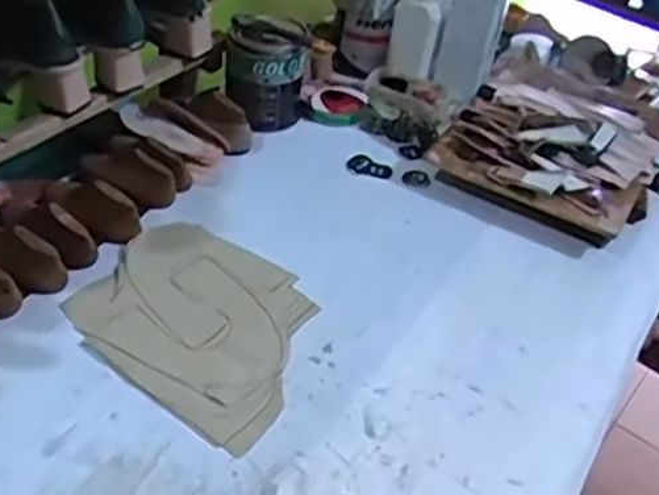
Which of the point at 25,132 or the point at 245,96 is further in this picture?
the point at 245,96

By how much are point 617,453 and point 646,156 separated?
0.93 metres

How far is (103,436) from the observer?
720 mm

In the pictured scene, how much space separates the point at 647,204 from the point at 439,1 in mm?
411

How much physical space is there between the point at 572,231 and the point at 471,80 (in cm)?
34.5

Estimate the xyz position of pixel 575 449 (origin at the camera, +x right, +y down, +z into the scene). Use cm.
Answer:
(23.9, 19.6, 78.5)

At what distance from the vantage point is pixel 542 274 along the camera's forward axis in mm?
989

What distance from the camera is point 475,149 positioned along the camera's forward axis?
107.3cm

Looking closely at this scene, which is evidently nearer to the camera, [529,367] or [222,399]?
[222,399]

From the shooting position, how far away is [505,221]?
1.03 metres

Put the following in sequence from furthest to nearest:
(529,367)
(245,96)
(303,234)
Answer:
1. (245,96)
2. (303,234)
3. (529,367)

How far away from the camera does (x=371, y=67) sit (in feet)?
4.14

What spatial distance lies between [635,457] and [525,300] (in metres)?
1.04

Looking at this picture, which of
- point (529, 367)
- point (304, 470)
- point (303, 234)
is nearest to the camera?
point (304, 470)

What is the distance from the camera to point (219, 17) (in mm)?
1430

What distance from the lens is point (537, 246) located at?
39.90 inches

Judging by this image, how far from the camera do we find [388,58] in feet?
4.08

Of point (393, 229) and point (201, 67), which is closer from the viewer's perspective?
point (393, 229)

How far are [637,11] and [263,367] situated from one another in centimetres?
99.5

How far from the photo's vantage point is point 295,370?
0.80m

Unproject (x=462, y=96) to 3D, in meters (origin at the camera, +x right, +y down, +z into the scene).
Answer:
(0.210, -0.238, 1.271)

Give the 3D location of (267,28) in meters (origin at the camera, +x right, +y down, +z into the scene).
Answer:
(-0.085, -0.301, 1.098)

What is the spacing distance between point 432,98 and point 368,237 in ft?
0.98
